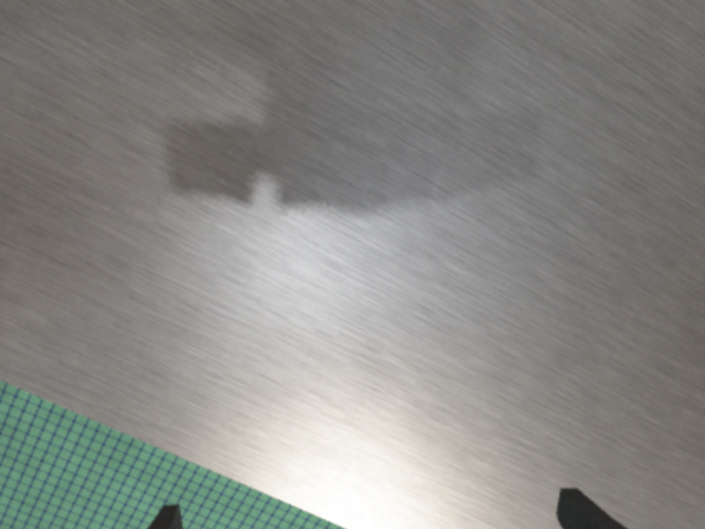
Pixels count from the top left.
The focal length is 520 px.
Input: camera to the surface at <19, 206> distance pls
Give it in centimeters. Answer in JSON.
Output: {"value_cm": 18.3}
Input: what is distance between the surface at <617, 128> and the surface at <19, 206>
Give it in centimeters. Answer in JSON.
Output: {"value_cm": 21.8}
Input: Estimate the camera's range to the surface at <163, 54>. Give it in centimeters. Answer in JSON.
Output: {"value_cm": 17.2}
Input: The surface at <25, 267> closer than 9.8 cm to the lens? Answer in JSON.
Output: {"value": false}
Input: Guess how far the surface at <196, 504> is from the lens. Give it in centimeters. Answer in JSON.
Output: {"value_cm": 117.8}
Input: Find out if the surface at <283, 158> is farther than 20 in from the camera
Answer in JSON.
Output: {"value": false}
